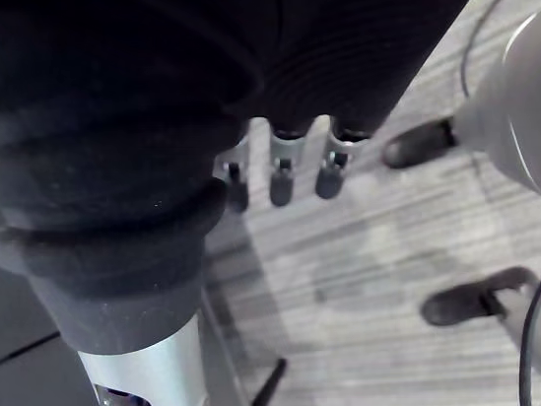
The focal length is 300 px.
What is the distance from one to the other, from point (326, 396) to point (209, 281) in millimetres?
409

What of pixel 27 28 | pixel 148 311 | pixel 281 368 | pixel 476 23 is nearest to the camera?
pixel 27 28

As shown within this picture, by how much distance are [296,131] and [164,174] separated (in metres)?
0.07

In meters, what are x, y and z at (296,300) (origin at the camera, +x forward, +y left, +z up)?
(0.700, -0.061, -0.231)

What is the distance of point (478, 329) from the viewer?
0.56 meters

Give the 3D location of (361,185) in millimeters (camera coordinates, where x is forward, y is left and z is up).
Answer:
(603, -179, 33)

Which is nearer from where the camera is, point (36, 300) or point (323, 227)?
point (36, 300)

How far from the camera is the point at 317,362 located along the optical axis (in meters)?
0.70

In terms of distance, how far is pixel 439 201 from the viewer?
554mm

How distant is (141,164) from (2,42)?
0.02m

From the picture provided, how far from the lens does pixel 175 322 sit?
2.58 inches

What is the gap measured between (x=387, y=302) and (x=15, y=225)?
0.67 metres

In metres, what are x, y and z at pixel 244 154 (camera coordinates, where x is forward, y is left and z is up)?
(0.134, 0.011, 0.022)

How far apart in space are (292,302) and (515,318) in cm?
41.3

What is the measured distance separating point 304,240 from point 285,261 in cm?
7.1

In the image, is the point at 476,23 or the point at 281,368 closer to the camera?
the point at 476,23

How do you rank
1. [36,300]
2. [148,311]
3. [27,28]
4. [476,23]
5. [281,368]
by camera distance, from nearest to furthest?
[27,28], [148,311], [36,300], [476,23], [281,368]

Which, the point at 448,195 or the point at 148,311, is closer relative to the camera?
the point at 148,311

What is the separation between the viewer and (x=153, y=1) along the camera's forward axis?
40 millimetres

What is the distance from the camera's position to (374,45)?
6.8 centimetres

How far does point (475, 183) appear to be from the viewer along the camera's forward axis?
529mm

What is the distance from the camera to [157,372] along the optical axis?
0.219 ft

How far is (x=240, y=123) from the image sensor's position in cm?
6.9
